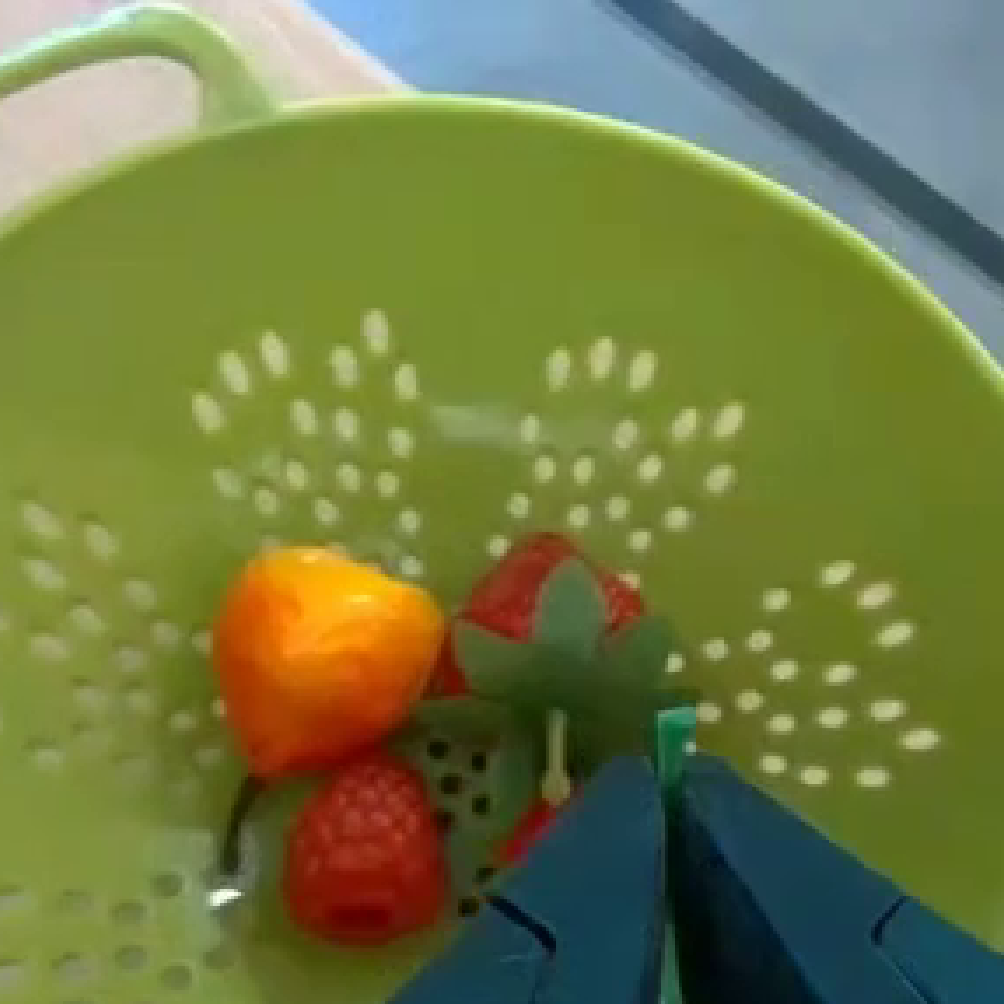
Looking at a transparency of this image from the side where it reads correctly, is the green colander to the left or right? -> Right
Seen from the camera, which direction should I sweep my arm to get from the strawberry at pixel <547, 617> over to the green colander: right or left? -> Right
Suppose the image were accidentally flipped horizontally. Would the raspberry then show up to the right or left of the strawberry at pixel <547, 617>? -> Right
